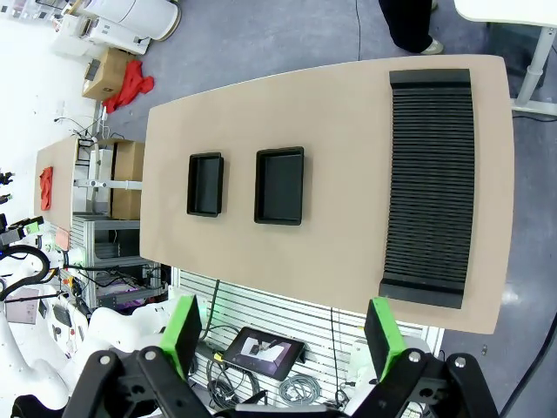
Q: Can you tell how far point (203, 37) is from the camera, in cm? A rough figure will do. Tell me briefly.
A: Point (203, 37) sits 221 centimetres from the camera.
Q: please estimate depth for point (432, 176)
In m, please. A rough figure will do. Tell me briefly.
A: Point (432, 176) sits 0.58 metres from the camera.
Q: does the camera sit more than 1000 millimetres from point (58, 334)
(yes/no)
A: Yes
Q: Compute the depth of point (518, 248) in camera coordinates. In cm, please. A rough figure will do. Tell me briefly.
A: From where the picture was taken, point (518, 248) is about 114 centimetres away.
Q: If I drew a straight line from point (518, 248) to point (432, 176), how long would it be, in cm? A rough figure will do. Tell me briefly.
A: The estimated distance from point (432, 176) to point (518, 248) is 101 centimetres.
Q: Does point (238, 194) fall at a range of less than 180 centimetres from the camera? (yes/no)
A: Yes
